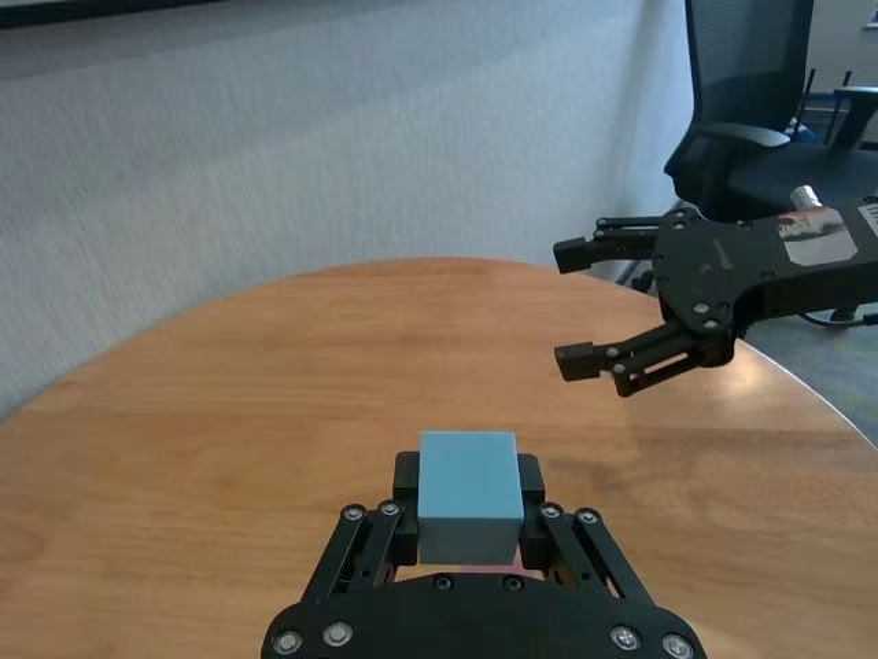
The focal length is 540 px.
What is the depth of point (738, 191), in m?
1.454
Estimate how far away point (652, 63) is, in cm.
150.6
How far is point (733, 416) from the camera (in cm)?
34.4
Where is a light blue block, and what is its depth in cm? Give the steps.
Location: (471, 511)
Edge pixels: (419, 498), (520, 498)
Apparent size = 520 - 419 = 101 px
Actual size: about 2.9 cm
Distance from the camera = focal length * actual size / apparent size = 540 * 2.9 / 101 = 15.5 cm
